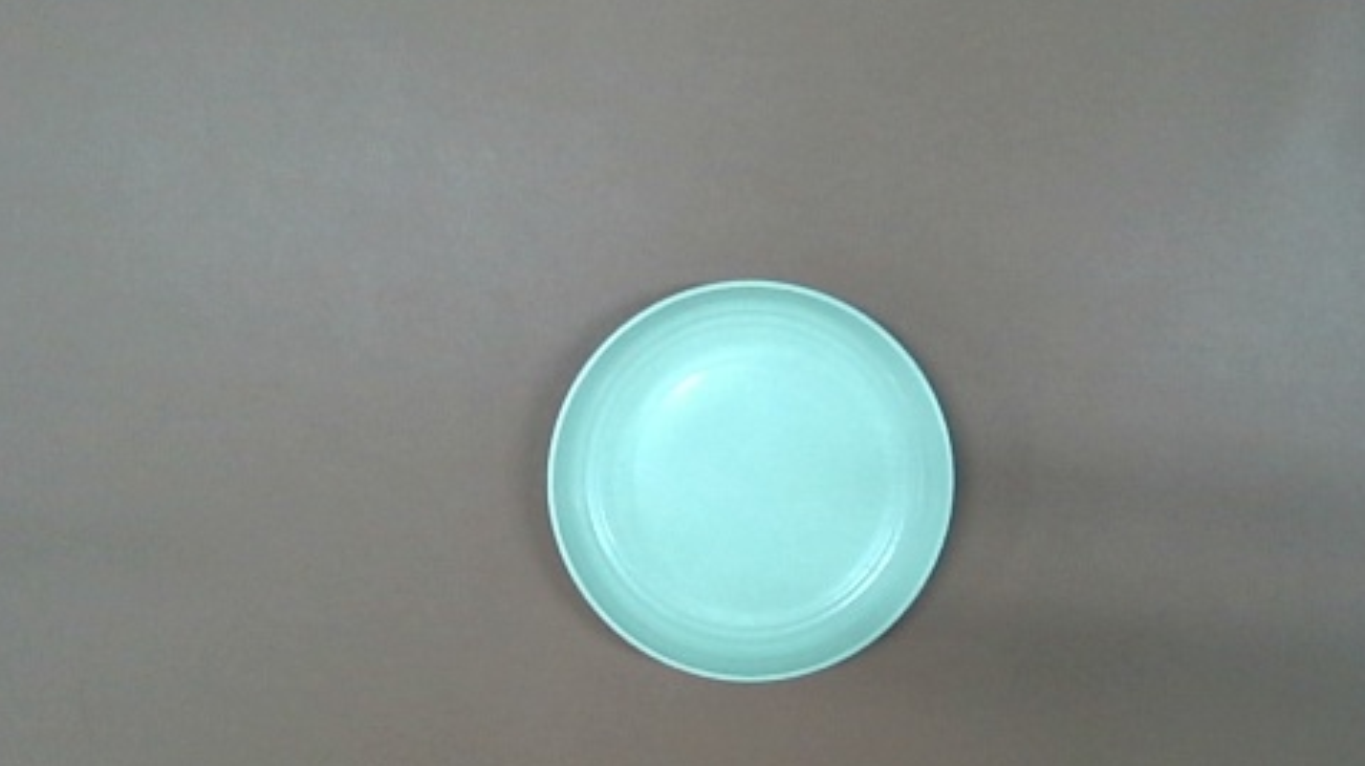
What's the distance to the green plate at (749,448) from the camera position? [mm] A rough figure will do. Spell it out.

five hundred sixty-six millimetres

Does the green plate at (749,448) measure less than 120 millimetres from side to side?

no

